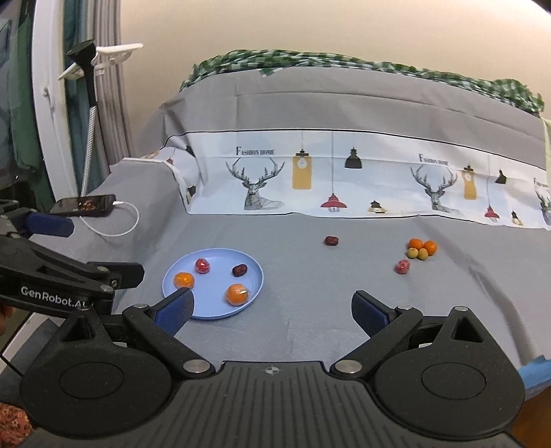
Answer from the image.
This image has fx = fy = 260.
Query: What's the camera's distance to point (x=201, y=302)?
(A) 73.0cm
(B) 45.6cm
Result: (B) 45.6cm
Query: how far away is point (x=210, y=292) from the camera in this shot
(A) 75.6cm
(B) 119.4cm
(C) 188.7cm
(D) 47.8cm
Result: (D) 47.8cm
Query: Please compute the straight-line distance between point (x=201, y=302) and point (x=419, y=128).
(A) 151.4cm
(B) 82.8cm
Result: (B) 82.8cm
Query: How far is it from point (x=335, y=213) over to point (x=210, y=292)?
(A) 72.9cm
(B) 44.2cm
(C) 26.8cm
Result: (B) 44.2cm
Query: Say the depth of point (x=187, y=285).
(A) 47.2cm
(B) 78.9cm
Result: (A) 47.2cm
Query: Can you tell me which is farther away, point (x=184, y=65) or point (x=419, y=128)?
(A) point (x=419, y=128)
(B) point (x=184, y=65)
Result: (B) point (x=184, y=65)
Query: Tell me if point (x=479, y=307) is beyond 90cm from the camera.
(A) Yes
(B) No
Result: (B) No
